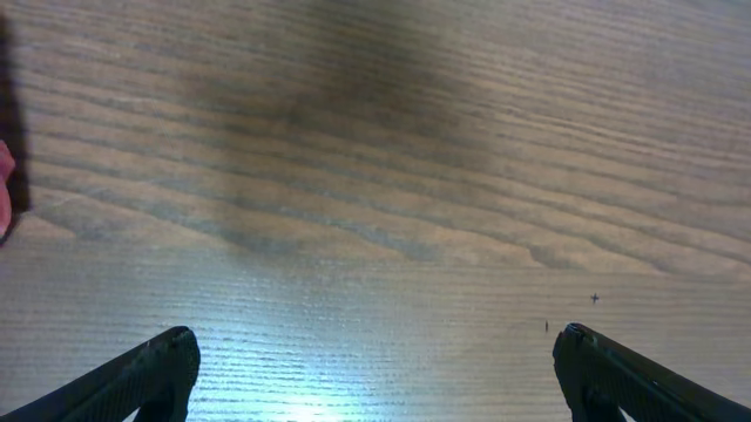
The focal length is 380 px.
Prompt: The garment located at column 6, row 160: nearer than 0.3 m to the end effector's fingertips? Answer yes or no.
Response: Yes

